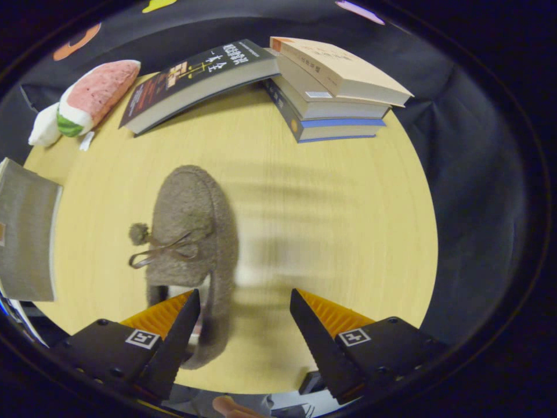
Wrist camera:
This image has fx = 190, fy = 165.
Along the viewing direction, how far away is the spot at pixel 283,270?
7.7 in
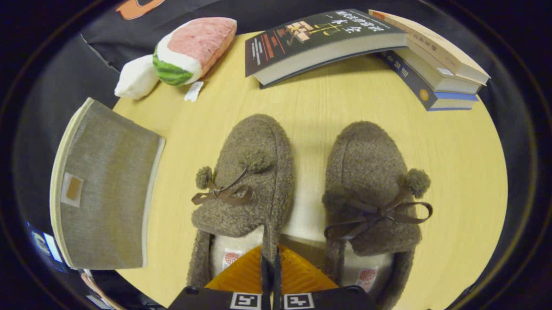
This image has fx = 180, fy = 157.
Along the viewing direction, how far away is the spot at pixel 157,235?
7.8 in
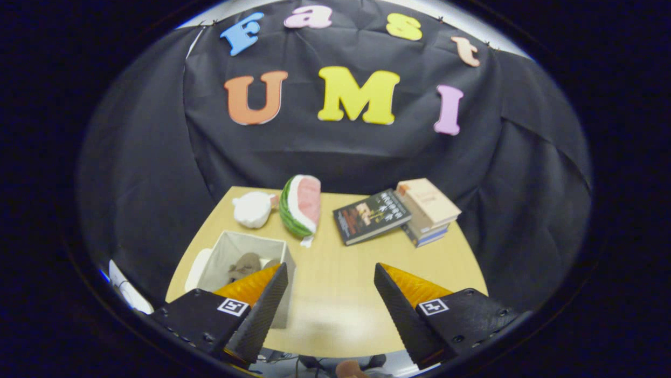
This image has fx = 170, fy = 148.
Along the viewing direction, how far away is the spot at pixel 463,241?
22.5 in
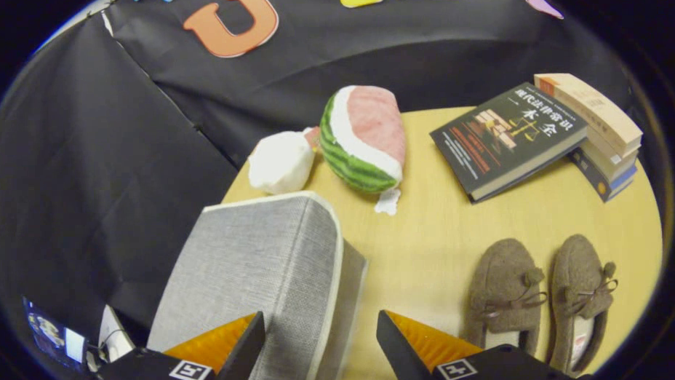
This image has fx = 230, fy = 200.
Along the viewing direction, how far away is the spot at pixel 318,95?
26.6 in
